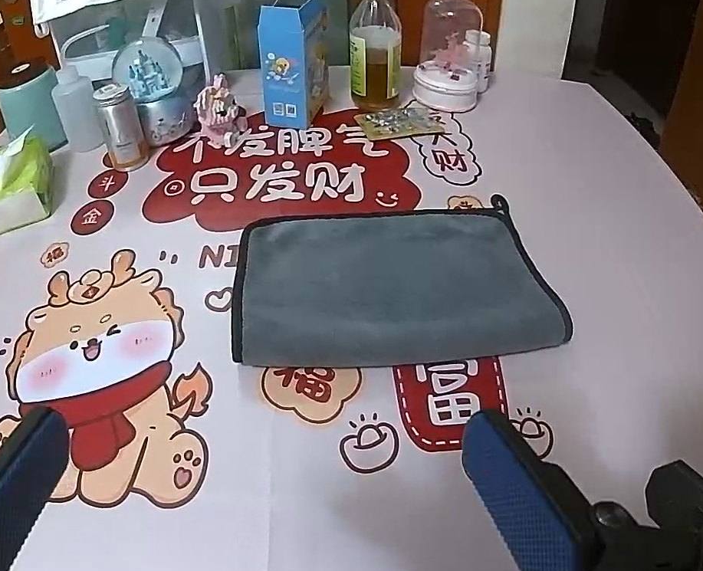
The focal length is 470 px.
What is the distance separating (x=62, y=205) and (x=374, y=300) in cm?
41.8

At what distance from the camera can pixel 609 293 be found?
1.514 feet

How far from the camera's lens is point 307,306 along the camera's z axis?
40.9 cm

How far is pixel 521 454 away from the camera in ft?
0.315

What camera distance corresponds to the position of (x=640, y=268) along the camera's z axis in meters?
0.488

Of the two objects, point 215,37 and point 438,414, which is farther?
point 215,37

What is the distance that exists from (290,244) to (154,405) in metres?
0.208

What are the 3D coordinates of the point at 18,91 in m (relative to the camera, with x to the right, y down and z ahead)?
(-0.467, -0.286, 0.512)

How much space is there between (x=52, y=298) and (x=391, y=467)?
0.372 metres

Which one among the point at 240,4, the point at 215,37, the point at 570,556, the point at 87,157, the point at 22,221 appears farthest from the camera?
the point at 240,4

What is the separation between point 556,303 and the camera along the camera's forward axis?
0.413m

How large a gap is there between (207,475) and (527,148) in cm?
59.0

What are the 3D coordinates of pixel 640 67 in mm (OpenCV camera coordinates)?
(2106, -1458, 2595)

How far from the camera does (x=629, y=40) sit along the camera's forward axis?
2.585 meters

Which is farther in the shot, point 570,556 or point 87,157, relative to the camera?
point 87,157

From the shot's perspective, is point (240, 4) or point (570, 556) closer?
point (570, 556)

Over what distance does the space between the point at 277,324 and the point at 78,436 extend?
0.195m

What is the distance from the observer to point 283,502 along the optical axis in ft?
1.030

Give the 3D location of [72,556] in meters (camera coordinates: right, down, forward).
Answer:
(-0.196, 0.206, 0.263)

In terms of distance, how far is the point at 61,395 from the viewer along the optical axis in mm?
350

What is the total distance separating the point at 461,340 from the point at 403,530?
16.3 cm

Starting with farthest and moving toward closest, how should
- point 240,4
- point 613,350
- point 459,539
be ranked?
point 240,4 > point 613,350 > point 459,539

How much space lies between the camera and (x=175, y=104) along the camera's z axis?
1.880ft
